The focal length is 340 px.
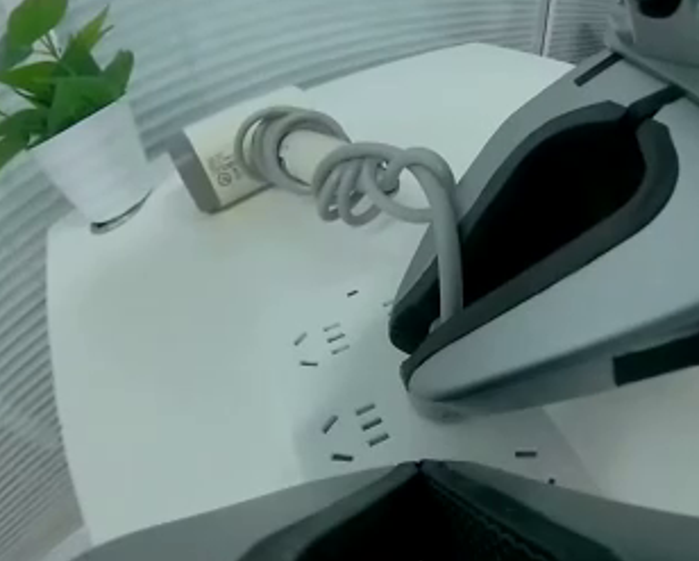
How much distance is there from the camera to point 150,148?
0.454 meters

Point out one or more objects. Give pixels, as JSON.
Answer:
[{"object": "plant", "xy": [32, 91]}, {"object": "power strip", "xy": [350, 391]}]

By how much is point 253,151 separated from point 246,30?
13.06 inches

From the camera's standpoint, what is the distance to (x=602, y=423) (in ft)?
0.398

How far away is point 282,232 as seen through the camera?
0.261 m

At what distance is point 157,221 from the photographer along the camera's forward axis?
1.019 feet

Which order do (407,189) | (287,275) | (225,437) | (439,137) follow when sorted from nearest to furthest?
(225,437), (287,275), (407,189), (439,137)

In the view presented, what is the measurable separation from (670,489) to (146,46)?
2.084ft

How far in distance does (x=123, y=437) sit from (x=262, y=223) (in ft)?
0.579

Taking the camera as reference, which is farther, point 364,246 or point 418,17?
point 418,17

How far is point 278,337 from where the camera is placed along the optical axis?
199mm

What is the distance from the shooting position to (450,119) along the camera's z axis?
35.9 centimetres

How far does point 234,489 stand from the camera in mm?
147

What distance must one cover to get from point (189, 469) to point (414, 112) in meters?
0.402

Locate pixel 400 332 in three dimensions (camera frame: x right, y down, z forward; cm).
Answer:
(1.9, 1.9, 12.5)

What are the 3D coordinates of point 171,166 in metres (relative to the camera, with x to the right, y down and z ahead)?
(-0.214, -0.134, 0.389)

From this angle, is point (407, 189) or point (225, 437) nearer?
point (225, 437)

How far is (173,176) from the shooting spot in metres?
0.370
